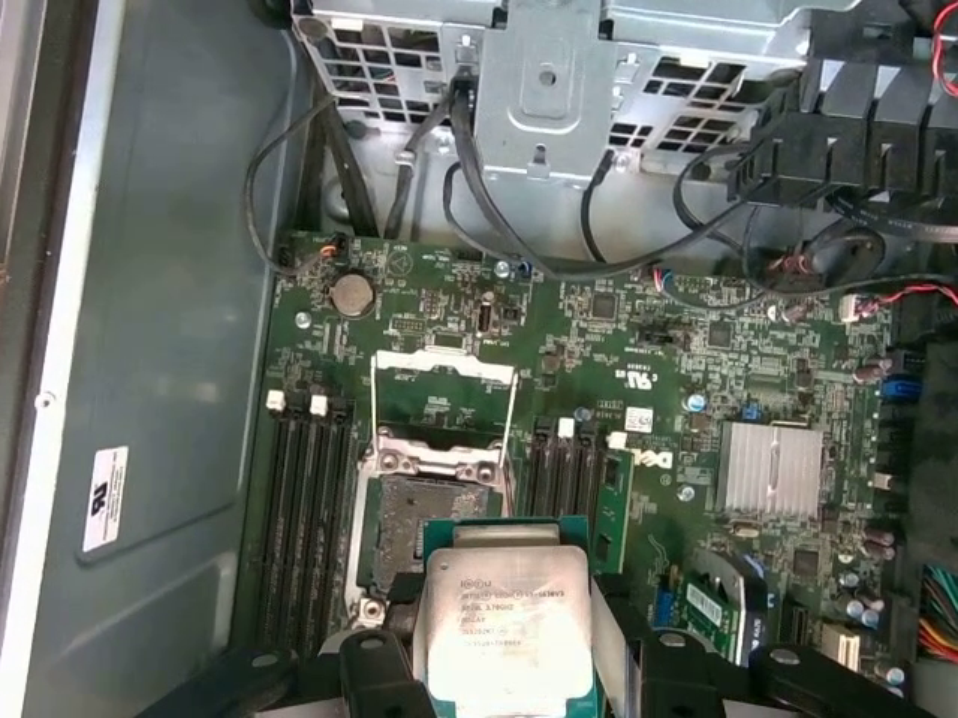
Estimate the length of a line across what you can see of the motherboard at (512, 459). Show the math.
Actual span ≈ 30.1 cm
Edge pixels: (255, 439), (873, 489)
Span in the image = √((873 − 255)² + (489 − 439)²) = 620 px
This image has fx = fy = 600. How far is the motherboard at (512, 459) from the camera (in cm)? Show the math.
Distance from the camera = focal length × actual span / span in the image = 600 × 30.1 / 620 = 29.1 cm
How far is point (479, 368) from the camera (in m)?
0.290
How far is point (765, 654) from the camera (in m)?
0.106
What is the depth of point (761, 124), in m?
0.240
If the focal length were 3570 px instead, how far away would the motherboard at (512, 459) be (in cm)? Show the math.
Distance from the camera = focal length × actual span / span in the image = 3570 × 30.1 / 620 = 173.3 cm
